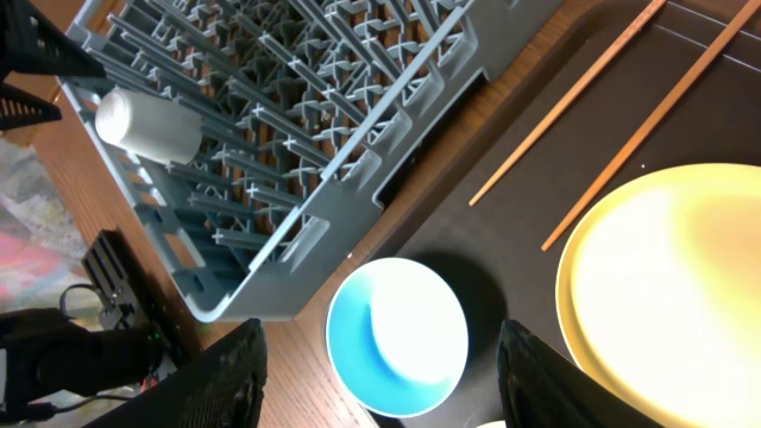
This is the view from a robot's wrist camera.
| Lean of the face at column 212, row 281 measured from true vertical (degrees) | 3 |
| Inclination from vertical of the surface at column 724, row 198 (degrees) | 71 |
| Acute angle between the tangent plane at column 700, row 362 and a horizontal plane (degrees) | 2 |
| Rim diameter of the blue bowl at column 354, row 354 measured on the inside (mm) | 108 |
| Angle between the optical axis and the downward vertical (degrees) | 27 |
